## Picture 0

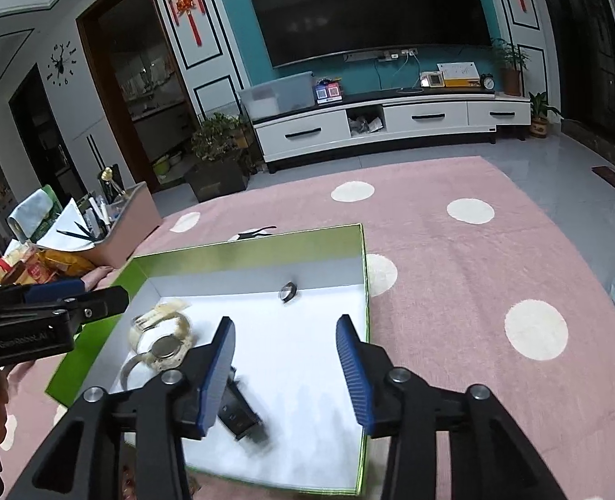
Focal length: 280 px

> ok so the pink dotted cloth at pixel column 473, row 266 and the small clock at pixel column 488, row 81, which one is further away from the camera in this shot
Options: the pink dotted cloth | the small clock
the small clock
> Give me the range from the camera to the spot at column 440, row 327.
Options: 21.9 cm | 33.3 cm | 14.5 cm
21.9 cm
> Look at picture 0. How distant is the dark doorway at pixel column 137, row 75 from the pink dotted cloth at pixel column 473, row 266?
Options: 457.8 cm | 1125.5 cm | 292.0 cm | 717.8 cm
457.8 cm
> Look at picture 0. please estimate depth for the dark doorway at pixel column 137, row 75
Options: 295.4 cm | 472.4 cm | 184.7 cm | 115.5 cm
295.4 cm
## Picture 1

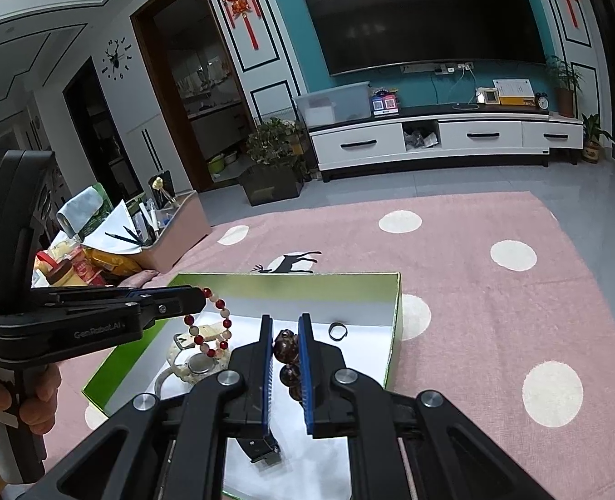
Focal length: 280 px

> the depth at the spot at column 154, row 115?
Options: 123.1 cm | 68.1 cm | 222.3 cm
222.3 cm
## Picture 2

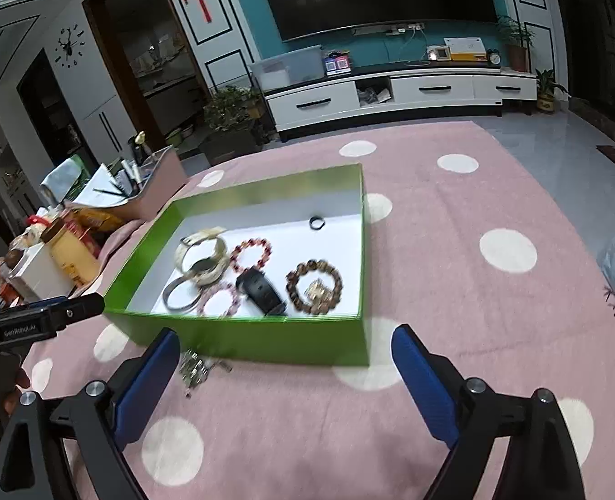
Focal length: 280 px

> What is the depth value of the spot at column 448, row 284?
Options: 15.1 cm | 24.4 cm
24.4 cm
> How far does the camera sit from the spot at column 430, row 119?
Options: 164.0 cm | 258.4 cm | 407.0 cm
164.0 cm
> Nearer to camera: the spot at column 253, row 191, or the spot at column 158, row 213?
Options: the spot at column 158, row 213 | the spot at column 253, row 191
the spot at column 253, row 191
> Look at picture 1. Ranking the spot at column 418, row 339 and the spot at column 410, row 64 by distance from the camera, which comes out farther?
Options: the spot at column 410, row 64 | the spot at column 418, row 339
the spot at column 410, row 64
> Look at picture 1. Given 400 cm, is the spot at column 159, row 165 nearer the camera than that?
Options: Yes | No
Yes
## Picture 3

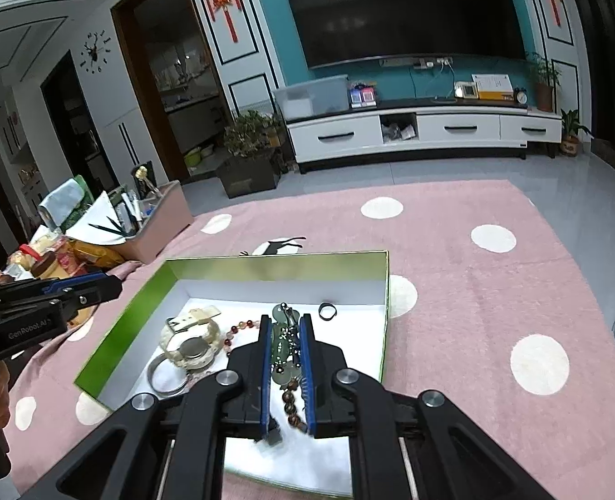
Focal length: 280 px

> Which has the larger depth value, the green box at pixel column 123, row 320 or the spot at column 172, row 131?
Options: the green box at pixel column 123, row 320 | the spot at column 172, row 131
the spot at column 172, row 131
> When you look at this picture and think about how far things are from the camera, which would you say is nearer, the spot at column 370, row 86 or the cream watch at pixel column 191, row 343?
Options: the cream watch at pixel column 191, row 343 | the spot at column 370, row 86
the cream watch at pixel column 191, row 343
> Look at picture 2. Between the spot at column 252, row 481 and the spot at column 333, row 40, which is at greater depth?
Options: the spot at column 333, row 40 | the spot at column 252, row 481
the spot at column 333, row 40
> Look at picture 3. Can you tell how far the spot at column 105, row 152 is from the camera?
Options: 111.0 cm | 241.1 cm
241.1 cm
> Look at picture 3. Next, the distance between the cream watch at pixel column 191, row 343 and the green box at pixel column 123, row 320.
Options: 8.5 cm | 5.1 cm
8.5 cm
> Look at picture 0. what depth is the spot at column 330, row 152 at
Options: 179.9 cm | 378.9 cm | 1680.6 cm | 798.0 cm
179.9 cm
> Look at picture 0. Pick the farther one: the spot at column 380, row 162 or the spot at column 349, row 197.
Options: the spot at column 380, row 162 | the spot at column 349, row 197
the spot at column 380, row 162
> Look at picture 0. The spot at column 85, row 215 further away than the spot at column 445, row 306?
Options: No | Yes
Yes
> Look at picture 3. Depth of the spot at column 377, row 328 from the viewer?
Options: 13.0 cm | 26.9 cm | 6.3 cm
26.9 cm
